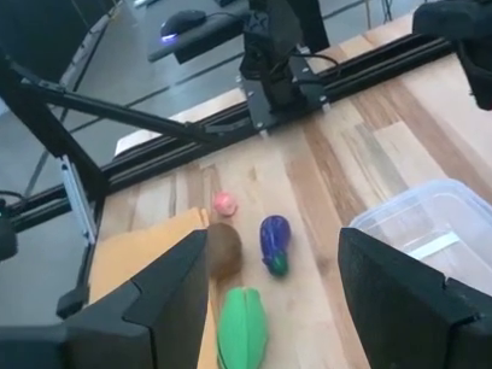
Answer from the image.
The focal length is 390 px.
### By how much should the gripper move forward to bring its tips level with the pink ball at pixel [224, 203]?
Close to 15.4 in.

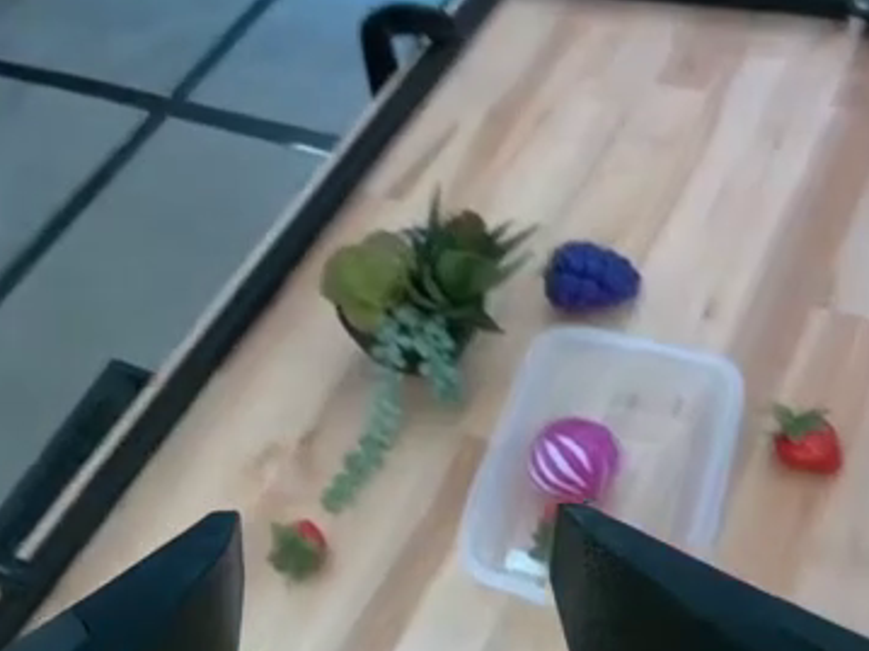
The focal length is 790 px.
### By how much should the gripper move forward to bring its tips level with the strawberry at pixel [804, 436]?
Close to 12.2 in.

